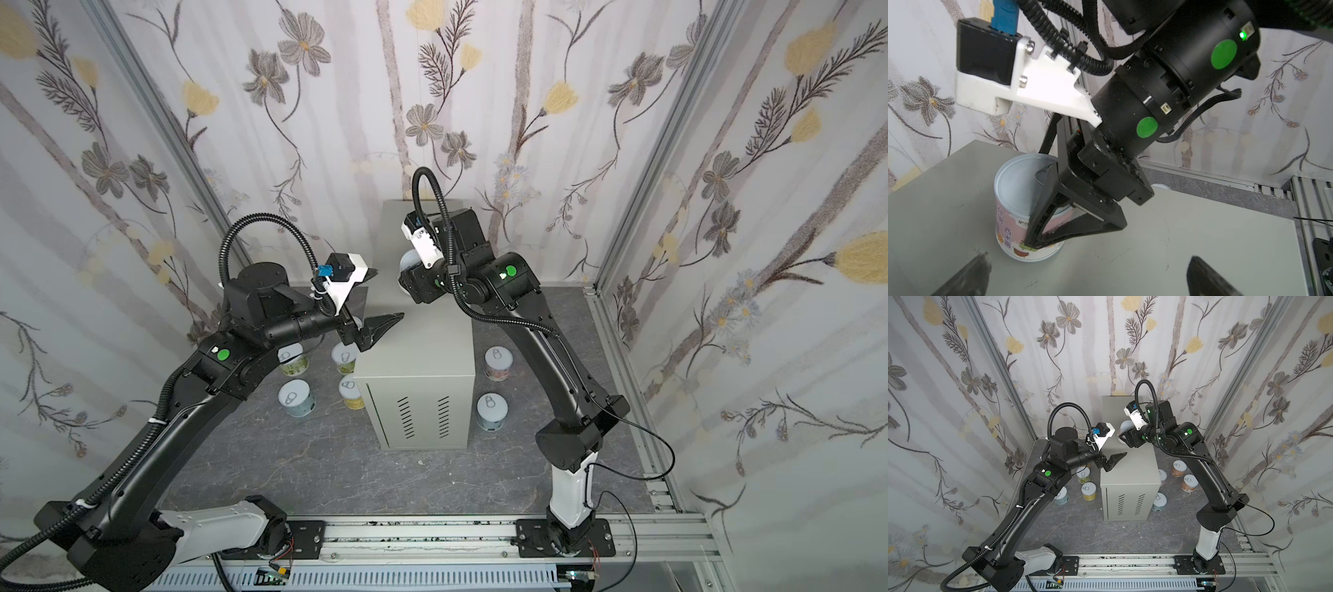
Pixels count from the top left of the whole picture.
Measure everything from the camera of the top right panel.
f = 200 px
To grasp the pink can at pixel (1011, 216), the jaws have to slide left.
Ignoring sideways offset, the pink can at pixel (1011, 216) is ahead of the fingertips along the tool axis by 0.06m.
